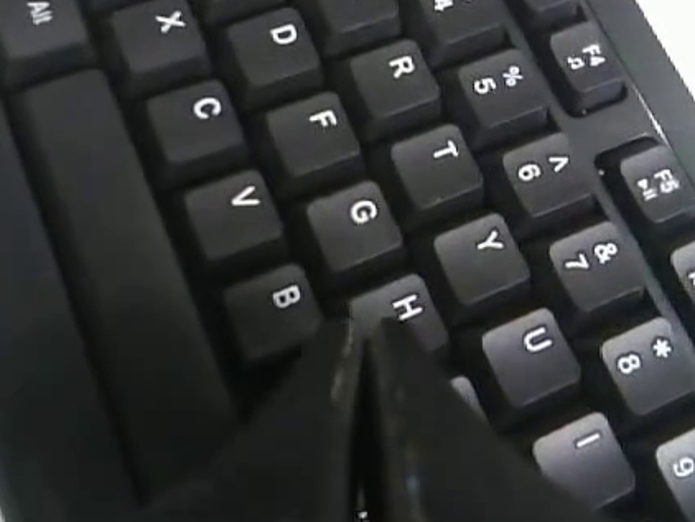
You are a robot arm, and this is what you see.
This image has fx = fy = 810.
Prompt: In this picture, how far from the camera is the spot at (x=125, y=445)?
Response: roughly 13.2 cm

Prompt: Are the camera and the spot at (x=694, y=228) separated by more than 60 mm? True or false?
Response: true

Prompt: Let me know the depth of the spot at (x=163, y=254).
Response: roughly 13.8 cm

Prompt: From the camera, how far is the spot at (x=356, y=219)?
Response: roughly 14.3 cm

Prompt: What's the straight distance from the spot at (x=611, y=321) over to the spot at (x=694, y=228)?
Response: roughly 2.5 cm

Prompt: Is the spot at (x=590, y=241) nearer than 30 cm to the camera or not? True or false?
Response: true

